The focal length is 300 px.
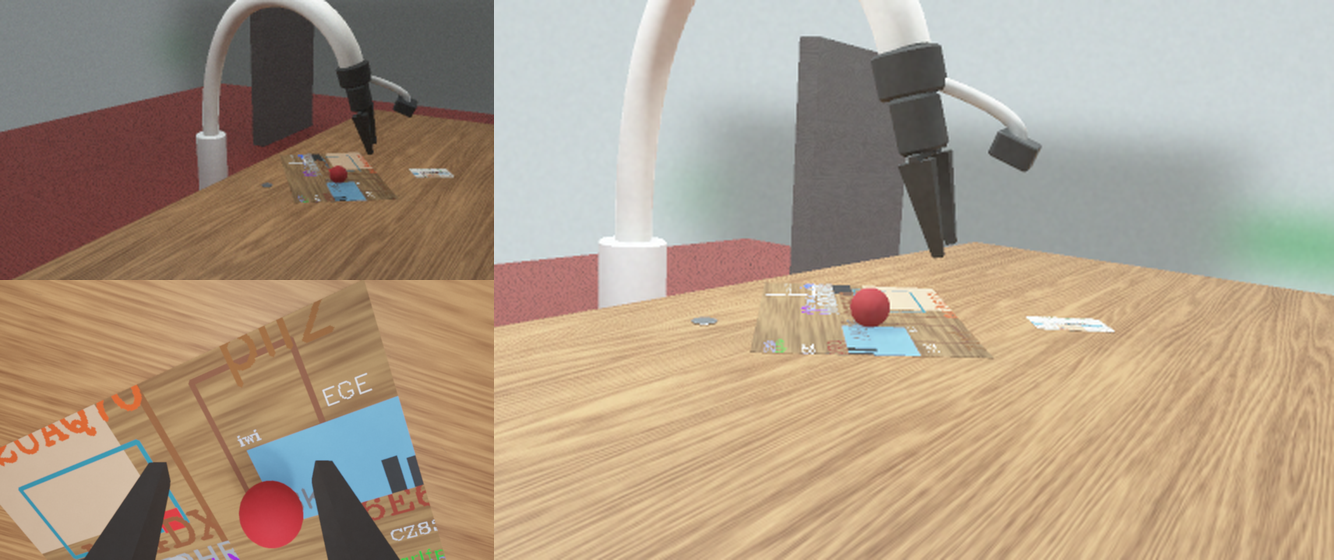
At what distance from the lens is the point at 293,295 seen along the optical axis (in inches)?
6.20

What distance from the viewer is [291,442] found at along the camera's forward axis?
188 millimetres

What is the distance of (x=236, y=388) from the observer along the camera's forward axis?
0.586ft

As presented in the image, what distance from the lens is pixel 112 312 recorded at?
0.170 metres

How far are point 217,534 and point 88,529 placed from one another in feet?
0.335

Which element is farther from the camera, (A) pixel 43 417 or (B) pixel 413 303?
(A) pixel 43 417

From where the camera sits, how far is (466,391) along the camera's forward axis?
0.548 ft

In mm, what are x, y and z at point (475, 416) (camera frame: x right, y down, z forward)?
(131, -2, 172)

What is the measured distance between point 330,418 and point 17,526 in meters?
0.257

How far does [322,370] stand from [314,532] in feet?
0.383

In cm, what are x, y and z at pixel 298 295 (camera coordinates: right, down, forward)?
(2.7, -6.5, 15.7)

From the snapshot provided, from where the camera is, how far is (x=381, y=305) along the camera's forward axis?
0.508ft

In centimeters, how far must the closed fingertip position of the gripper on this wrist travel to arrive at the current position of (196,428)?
9.5

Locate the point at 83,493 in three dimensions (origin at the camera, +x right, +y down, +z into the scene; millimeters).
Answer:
(-120, 54, 220)

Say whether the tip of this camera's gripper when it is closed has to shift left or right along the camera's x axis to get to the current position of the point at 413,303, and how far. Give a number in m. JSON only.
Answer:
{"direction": "right", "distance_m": 0.087}

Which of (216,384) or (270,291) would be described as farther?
(216,384)

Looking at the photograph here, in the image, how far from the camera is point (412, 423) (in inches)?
6.96

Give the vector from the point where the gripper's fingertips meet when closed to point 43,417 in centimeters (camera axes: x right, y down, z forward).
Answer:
(-13.4, -1.9, 9.8)

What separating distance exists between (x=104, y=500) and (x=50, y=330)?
4.75 inches

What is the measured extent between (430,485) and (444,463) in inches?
0.65

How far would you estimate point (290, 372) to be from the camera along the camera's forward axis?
0.172 meters

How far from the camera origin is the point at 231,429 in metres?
0.189

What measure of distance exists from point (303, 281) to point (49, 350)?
0.506 feet
